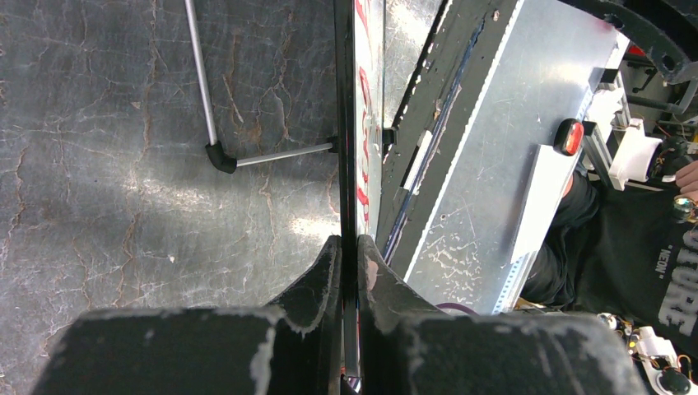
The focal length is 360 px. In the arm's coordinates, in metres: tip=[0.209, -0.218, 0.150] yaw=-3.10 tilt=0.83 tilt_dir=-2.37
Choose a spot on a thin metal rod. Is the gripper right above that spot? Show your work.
Thin metal rod: at (199, 67)
Where the gripper would land: (224, 170)
Error right in the image ≈ -0.008 m
Error up in the image ≈ 0.068 m
Image right, in the arm's axes = (cos(yaw), sin(yaw)) = (cos(-3.10), sin(-3.10)) = (-0.999, -0.042)
Image up, in the arm's axes = (-sin(yaw), cos(yaw)) = (0.042, -0.999)
Move = error right × image right + error up × image up = -0.008 × (-0.999, -0.042) + 0.068 × (0.042, -0.999) = (0.011, -0.068) m
New position = tip + move = (0.209, -0.218) + (0.011, -0.068) = (0.220, -0.286) m
Length of the move = √(0.011² + (-0.068)²) = 0.069 m
Lined up (within 0.02 m)? 0.069 ≥ 0.02, so no
